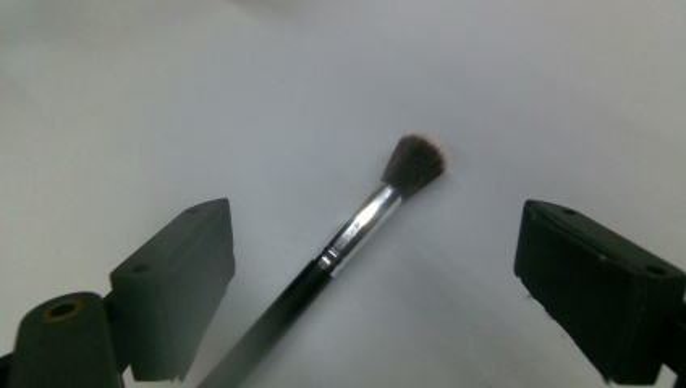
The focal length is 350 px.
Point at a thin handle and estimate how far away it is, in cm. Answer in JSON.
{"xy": [287, 309], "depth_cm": 13.9}
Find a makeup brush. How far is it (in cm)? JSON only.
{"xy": [414, 165], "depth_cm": 15.4}
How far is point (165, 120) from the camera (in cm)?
19.5
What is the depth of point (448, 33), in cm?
20.3
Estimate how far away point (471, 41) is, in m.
0.199
